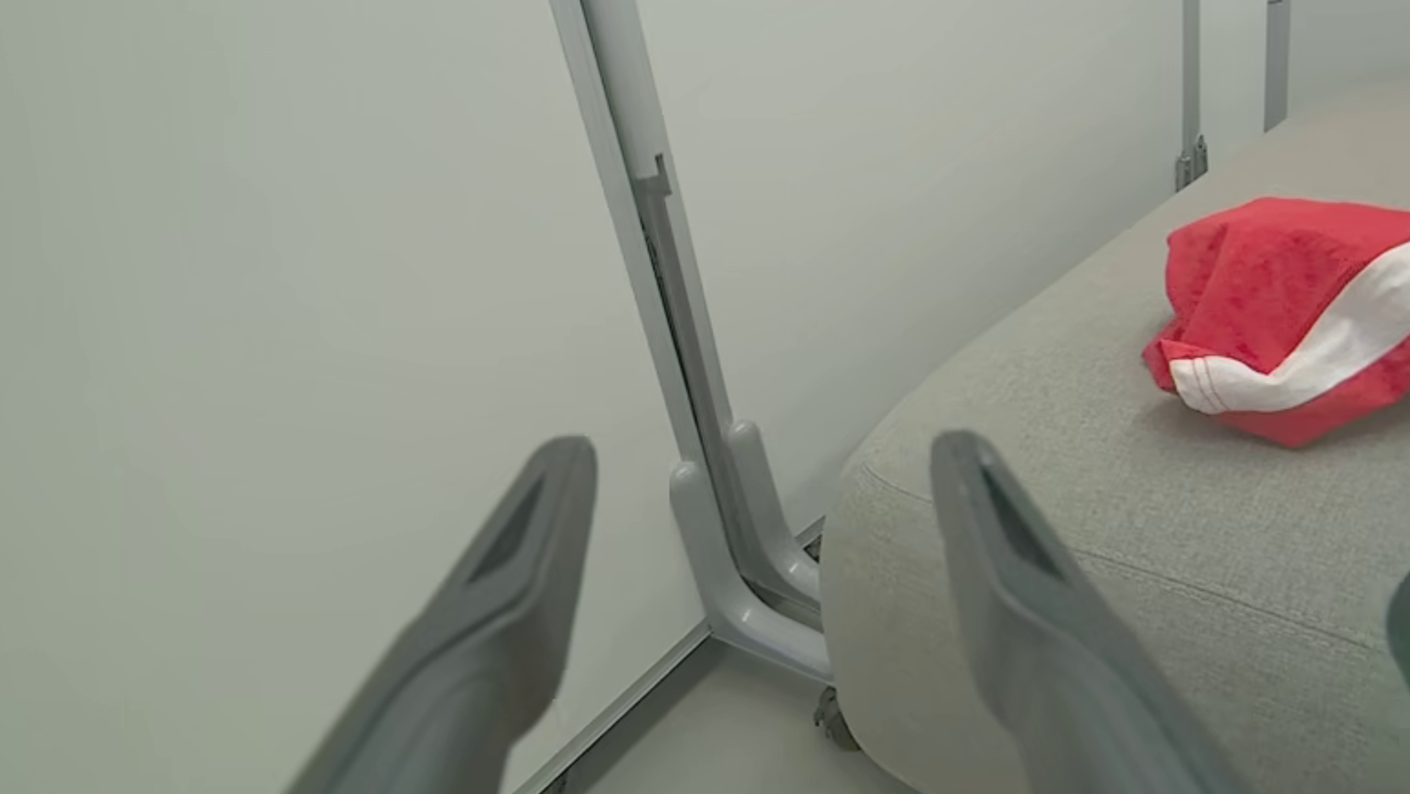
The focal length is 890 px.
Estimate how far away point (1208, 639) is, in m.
0.395
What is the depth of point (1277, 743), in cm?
37.4
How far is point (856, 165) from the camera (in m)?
0.903
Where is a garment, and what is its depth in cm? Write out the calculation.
Pixel: (1325, 291)
Edges: (1366, 413), (1396, 211)
Size in pixels = sqrt((1396 - 1366)^2 + (413 - 211)^2) = 204 px
True size ≈ 10.2 cm
Depth = focal length * true size / size in pixels = 890 * 10.2 / 204 = 44.5 cm
